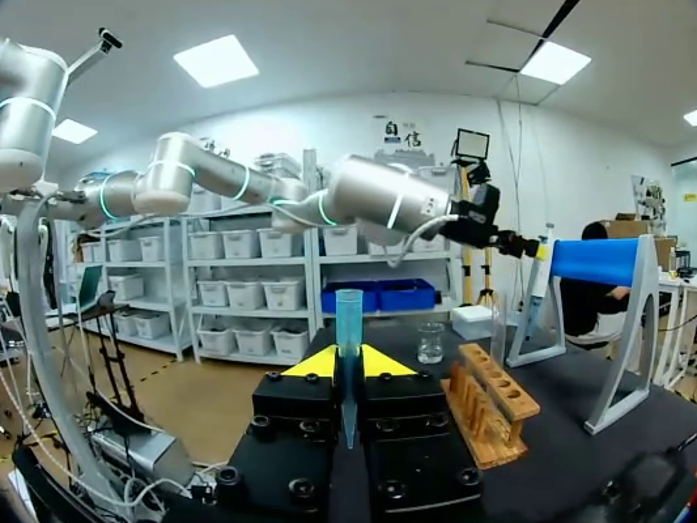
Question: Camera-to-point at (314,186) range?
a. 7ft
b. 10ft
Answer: a

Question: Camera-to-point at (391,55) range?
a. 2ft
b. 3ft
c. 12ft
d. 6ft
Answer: d

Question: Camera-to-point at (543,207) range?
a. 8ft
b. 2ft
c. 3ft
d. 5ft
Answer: a

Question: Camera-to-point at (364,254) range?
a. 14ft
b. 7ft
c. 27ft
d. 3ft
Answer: b

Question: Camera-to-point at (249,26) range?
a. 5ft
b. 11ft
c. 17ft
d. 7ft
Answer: a

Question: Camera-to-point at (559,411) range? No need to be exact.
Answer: 1ft

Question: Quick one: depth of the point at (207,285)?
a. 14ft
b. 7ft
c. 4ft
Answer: b

